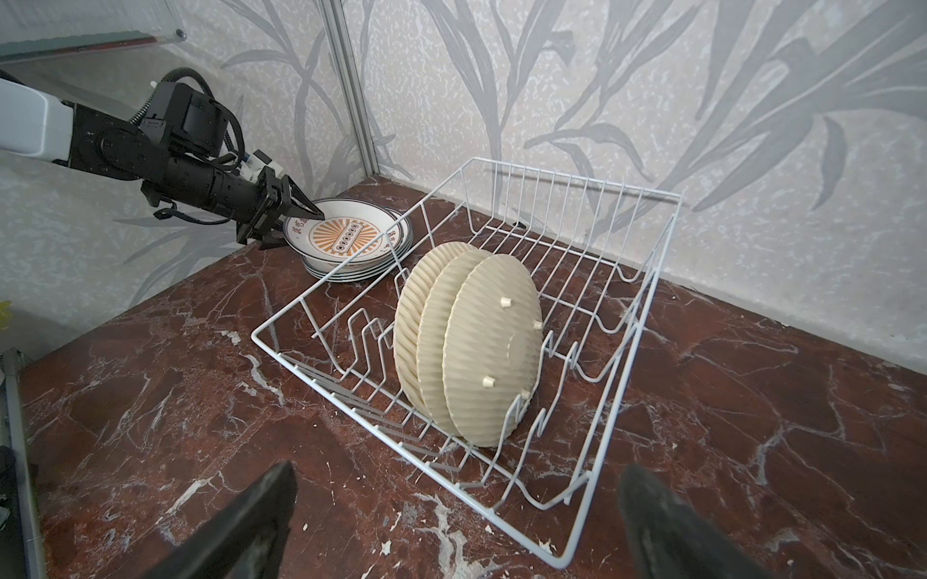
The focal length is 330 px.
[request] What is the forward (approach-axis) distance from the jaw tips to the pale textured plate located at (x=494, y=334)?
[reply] 18.9 cm
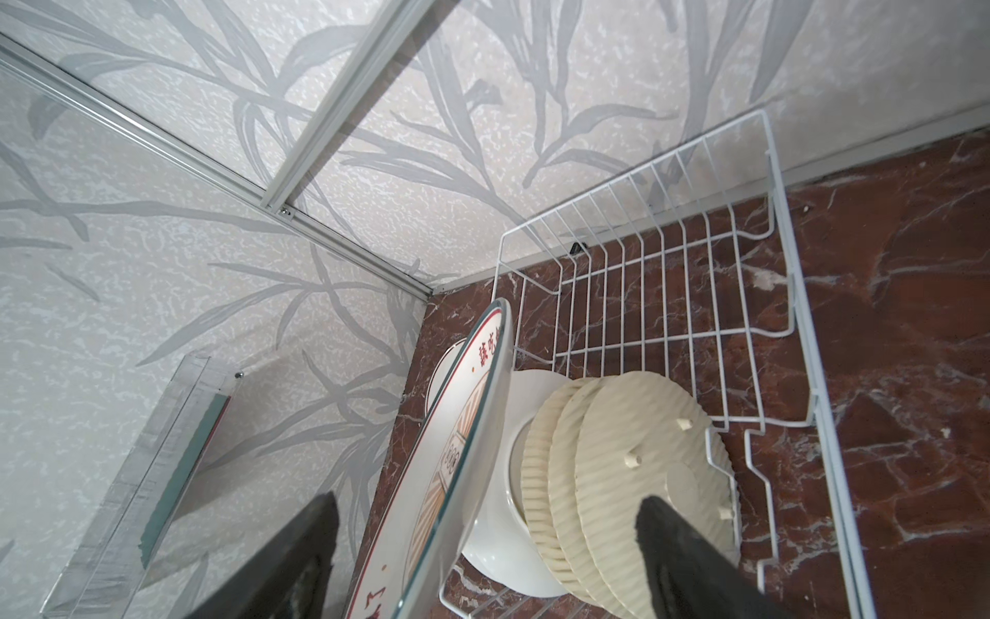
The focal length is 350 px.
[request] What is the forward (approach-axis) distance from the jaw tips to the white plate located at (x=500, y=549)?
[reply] 12.7 cm
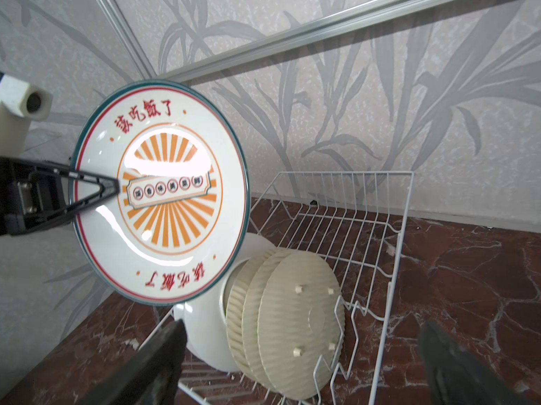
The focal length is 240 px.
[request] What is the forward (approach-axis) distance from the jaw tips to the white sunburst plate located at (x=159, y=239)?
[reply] 13.6 cm
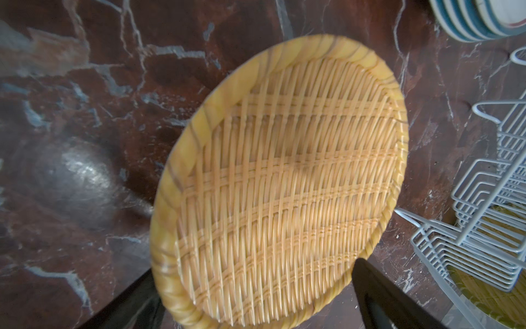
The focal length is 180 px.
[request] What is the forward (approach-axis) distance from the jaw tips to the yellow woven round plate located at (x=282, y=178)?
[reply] 3.2 cm
